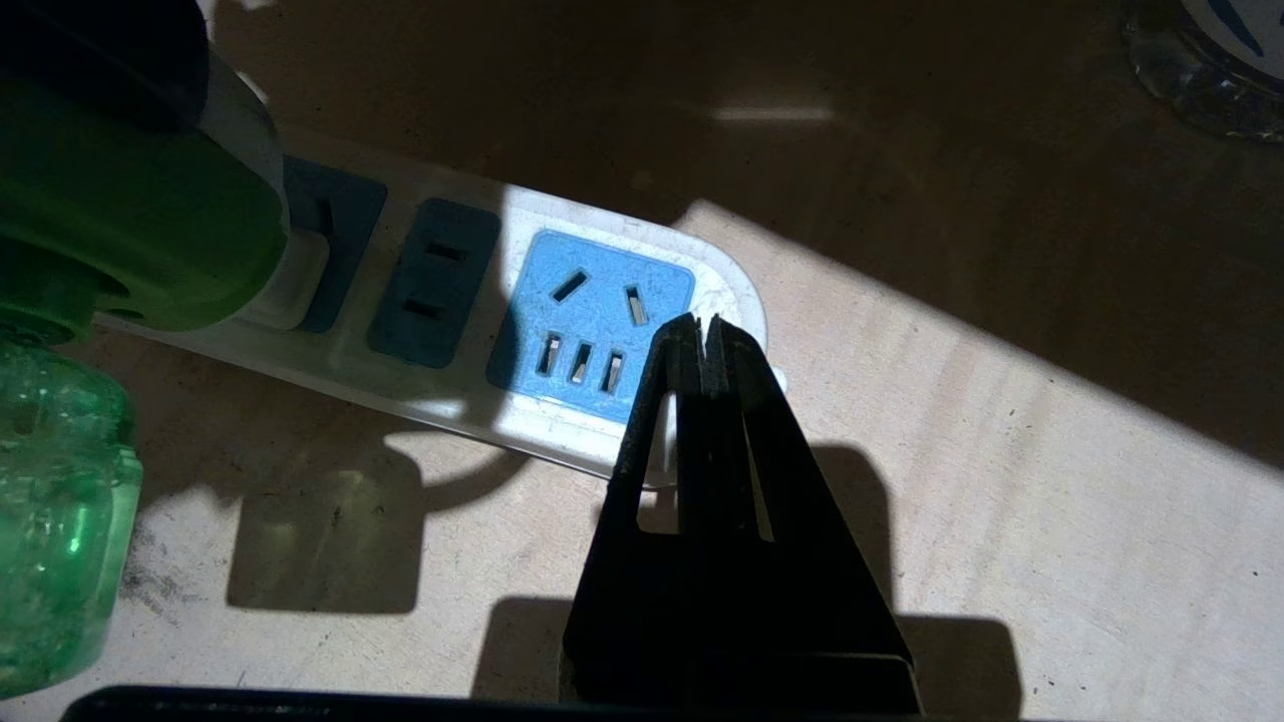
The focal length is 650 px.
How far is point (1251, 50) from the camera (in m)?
0.124
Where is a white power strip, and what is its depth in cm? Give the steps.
Location: (327, 362)
Opposite edges: (407, 417), (478, 179)
Size in the image = √((478 − 407)² + (417 − 179)²) = 248 px
Actual size ≈ 5.0 cm
Depth = focal length × actual size / size in the image = 650 × 5.0 / 248 = 13.1 cm
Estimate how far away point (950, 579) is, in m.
0.120
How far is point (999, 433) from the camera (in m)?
0.124
